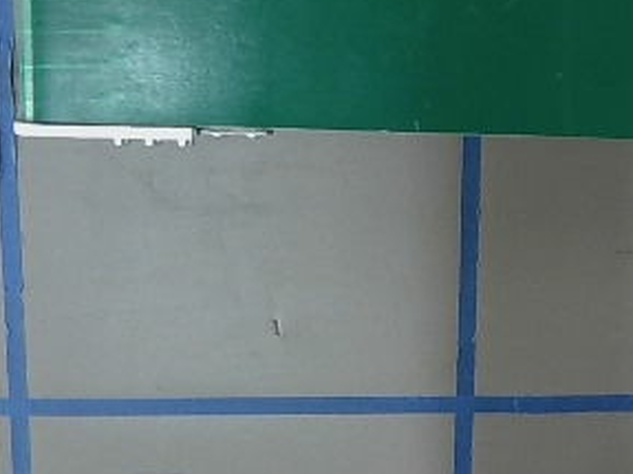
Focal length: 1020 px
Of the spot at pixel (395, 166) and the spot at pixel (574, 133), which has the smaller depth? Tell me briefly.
The spot at pixel (574, 133) is in front.
